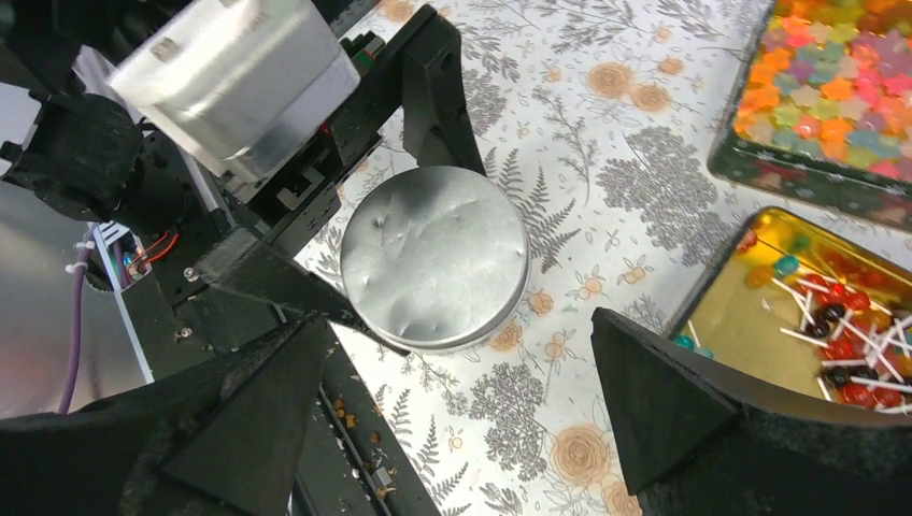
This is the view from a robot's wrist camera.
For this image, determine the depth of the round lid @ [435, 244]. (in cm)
around 20.1 cm
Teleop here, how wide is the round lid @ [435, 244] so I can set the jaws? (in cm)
around 8.0 cm
